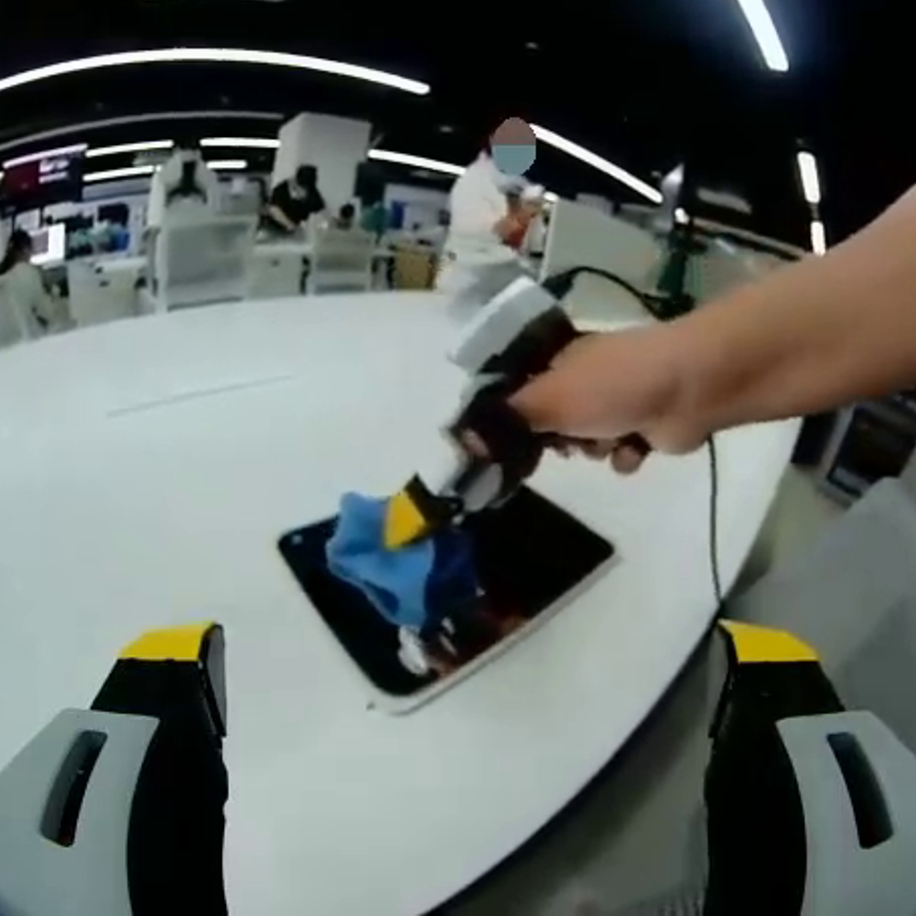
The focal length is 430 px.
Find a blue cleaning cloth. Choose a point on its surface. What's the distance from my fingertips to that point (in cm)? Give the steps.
Where the fingertips would meet: pixel (449, 604), depth ≈ 12.4 cm
Blue cleaning cloth: pixel (421, 581), depth ≈ 24.9 cm
Forward = object depth − fingertip depth = 24.9 − 12.4 = 12.5 cm
Right of the fingertips ≈ -1.9 cm
Down from the fingertips ≈ 3.5 cm
Distance = √(forward² + right² + down²) = √(12.5² + (-1.9)² + 3.5²) = 13.1 cm
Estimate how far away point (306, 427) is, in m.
0.458
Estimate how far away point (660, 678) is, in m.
0.224
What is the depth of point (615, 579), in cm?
30.9
